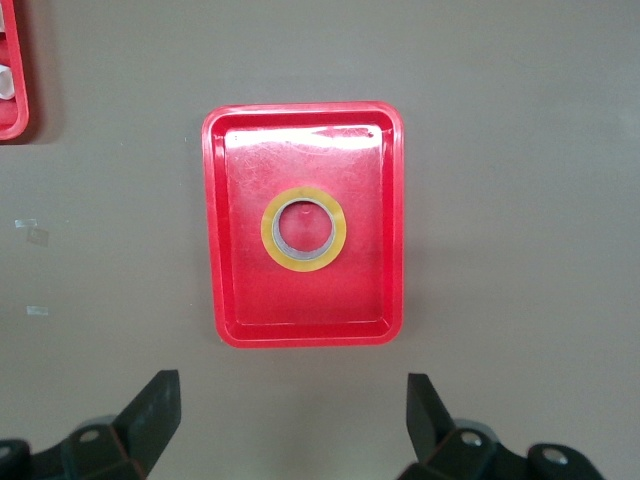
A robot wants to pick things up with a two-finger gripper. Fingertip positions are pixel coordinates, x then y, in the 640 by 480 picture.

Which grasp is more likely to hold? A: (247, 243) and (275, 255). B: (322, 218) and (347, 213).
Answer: B

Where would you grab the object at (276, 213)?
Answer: [[259, 211], [287, 221]]

